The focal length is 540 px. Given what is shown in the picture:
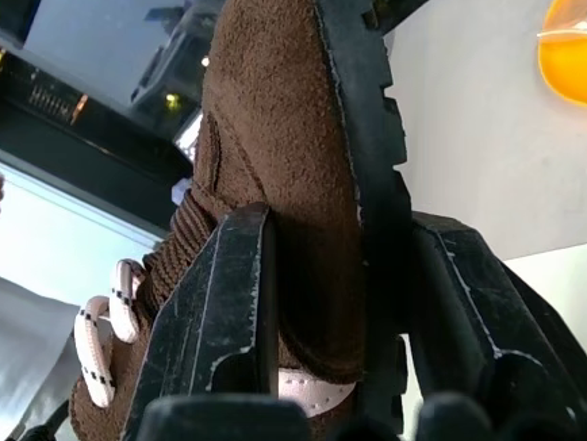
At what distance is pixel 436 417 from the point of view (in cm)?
6.1

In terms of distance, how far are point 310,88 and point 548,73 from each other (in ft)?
1.152

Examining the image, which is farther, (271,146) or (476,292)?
(271,146)

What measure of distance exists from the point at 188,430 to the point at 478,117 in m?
0.439

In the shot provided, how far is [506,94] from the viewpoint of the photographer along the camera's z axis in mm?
434

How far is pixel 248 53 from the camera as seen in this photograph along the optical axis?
10.1 centimetres

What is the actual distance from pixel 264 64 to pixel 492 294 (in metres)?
0.057

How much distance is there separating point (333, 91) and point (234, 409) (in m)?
0.054

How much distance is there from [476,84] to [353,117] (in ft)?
1.391

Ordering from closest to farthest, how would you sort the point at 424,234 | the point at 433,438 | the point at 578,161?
the point at 433,438 → the point at 424,234 → the point at 578,161

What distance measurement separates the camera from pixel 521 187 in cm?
37.8

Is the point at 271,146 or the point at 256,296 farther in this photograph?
the point at 271,146

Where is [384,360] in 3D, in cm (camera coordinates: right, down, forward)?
(1.6, 2.5, 9.8)

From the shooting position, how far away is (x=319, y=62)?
3.58 inches

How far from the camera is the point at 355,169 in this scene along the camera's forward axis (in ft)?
0.292

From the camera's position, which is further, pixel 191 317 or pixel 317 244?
pixel 317 244

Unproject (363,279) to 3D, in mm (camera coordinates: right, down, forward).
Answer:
(12, 10, 92)

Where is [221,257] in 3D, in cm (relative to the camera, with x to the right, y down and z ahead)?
(-1.1, 0.5, 7.8)

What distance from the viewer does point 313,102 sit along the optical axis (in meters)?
0.091

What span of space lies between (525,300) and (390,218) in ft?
0.087

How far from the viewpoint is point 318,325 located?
9.7cm

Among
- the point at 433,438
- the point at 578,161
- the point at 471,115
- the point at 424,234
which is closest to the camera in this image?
the point at 433,438

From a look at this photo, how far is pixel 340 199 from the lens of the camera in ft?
0.296
